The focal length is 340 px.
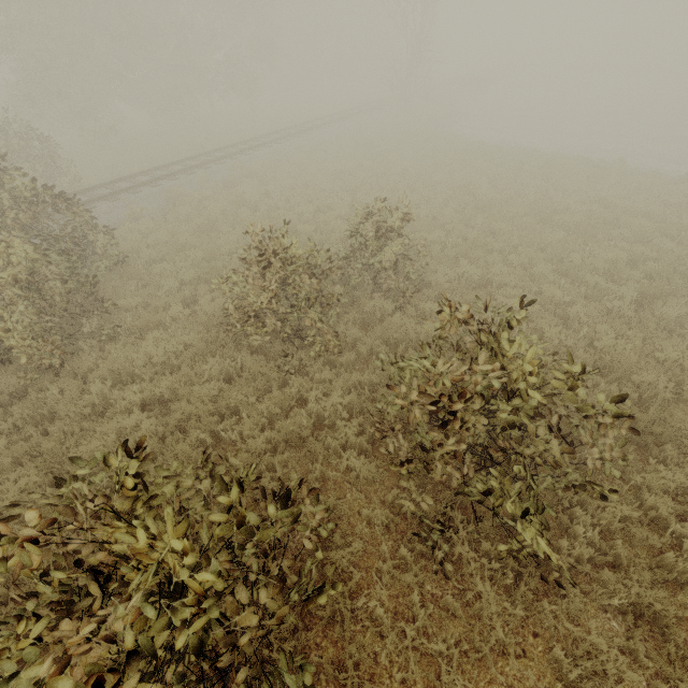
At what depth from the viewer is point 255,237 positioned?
673cm

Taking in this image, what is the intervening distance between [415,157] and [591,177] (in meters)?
8.47

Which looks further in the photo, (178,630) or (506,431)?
(506,431)

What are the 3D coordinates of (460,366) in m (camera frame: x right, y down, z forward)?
(1.41, 0.27, 4.15)

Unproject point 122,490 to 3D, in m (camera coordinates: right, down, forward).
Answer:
(-1.68, 1.11, 2.60)

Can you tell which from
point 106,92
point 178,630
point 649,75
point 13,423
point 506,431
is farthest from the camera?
point 649,75

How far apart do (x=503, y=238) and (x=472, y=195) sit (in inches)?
181

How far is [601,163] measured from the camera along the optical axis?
16.7 meters

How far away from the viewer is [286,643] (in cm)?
364

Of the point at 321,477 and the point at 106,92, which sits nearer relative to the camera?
the point at 321,477

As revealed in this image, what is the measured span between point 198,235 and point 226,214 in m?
1.88

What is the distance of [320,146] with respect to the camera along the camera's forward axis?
21062 mm

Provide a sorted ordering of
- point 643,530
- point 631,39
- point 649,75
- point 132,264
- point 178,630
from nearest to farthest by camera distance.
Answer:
point 178,630 → point 643,530 → point 132,264 → point 649,75 → point 631,39

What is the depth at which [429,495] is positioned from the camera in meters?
4.53

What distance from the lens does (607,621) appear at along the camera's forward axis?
13.3ft

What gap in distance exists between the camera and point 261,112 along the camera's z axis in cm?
3098

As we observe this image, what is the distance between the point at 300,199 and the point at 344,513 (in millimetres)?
12168

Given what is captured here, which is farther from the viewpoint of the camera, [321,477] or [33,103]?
[33,103]

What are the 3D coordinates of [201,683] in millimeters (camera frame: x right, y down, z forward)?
(-1161, 2765, 2805)

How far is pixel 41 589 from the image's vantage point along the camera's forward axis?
2859 millimetres

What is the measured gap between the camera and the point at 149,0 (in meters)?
24.4

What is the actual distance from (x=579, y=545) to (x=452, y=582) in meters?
1.75
